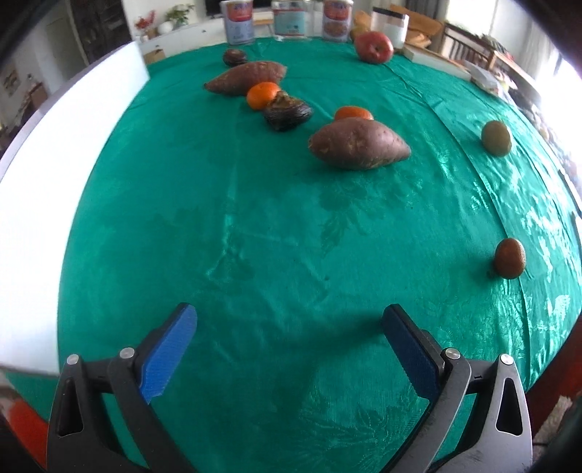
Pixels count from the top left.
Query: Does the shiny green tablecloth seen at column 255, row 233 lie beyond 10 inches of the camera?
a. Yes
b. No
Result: b
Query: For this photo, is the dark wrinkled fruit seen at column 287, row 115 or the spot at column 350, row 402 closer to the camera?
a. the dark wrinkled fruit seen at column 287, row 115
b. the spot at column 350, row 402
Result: b
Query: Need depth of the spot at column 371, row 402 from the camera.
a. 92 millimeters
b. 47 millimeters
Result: a
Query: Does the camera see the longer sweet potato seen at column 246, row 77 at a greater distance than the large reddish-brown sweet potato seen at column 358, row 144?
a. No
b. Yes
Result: b
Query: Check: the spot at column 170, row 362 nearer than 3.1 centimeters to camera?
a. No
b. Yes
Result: a
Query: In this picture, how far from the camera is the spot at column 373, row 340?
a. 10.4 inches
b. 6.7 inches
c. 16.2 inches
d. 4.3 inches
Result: d
